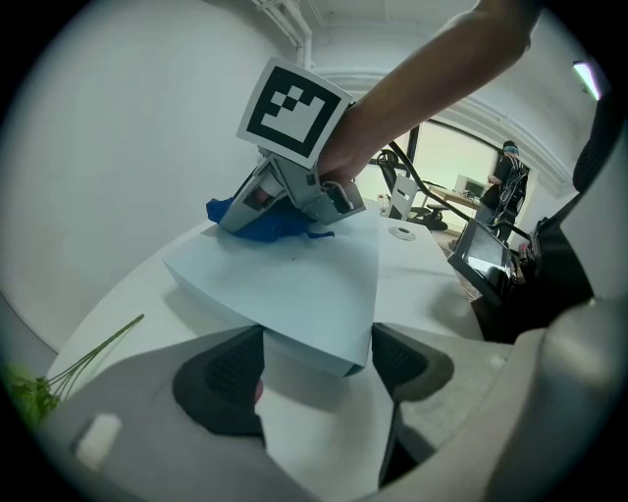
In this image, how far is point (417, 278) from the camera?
0.198m

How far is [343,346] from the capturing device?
0.073 metres

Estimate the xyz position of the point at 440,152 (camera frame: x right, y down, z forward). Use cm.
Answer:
(211.8, -169.9, 178.8)

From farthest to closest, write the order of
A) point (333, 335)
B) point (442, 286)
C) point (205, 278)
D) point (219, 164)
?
1. point (219, 164)
2. point (442, 286)
3. point (205, 278)
4. point (333, 335)

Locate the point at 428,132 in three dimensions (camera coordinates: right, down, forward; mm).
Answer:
(1864, -1978, 1691)

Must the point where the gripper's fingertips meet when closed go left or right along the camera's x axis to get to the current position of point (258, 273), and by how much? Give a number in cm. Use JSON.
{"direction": "left", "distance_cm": 5.2}

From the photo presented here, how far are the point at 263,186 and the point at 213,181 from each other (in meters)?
1.490

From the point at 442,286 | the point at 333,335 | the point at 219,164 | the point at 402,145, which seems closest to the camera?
the point at 333,335

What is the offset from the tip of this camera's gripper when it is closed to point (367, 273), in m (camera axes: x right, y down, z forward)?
(0.033, -0.036, 0.004)

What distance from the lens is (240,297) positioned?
0.308 feet

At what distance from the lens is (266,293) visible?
3.83 inches

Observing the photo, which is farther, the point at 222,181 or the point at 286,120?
the point at 222,181

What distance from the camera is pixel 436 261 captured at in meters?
0.231

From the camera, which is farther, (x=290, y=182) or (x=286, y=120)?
(x=290, y=182)

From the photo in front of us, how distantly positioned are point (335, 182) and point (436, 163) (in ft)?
10.085

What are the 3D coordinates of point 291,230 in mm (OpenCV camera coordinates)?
(-29, -25, 176)

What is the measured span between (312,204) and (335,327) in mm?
129

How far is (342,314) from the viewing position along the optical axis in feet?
0.294

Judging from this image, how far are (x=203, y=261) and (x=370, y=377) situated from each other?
0.180m

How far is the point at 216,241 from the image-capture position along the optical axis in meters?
0.129

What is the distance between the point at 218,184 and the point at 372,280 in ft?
5.347

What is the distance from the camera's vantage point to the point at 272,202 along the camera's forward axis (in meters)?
0.145

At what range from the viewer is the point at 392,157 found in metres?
1.123

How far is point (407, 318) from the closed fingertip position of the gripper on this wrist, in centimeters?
10.9

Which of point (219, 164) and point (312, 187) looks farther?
point (219, 164)

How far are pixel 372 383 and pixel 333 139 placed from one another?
216 mm

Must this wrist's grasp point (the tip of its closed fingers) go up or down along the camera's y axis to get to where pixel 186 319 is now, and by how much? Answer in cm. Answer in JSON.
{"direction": "down", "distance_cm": 2.8}
